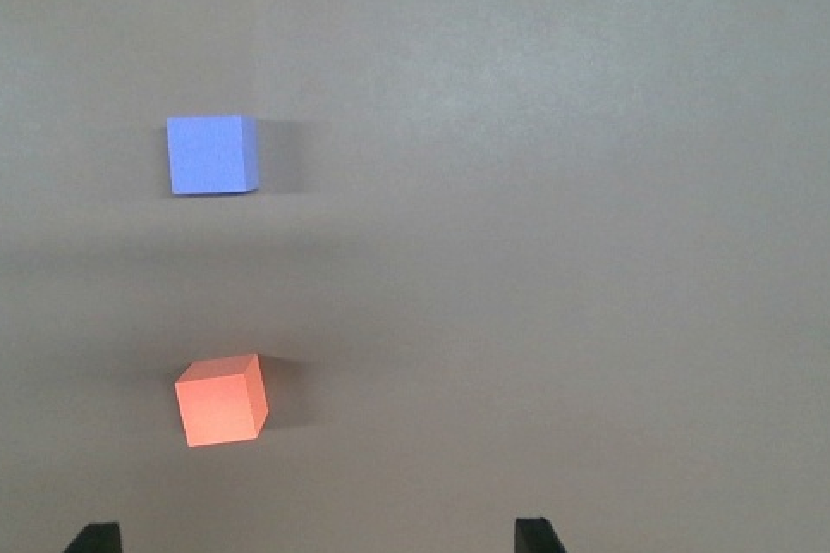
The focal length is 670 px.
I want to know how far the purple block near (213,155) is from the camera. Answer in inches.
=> 20.6 in from the camera.
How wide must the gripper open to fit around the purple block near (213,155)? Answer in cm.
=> Probably around 7.7 cm.
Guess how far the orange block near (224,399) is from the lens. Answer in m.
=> 0.571 m from the camera.
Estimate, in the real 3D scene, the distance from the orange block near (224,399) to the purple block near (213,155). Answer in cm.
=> I get 20.6 cm.
